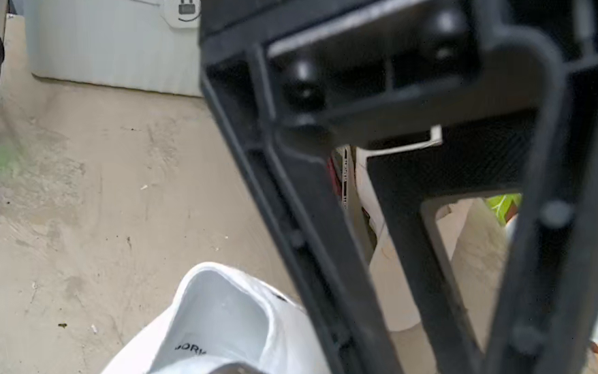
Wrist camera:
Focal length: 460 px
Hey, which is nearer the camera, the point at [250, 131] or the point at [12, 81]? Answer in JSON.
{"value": "point at [250, 131]"}

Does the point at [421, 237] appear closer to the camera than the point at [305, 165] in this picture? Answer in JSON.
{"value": false}

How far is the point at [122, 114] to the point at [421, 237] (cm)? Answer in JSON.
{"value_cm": 51.3}

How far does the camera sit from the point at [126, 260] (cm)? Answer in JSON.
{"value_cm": 43.3}

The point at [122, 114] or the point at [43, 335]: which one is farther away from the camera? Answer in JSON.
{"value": "point at [122, 114]"}

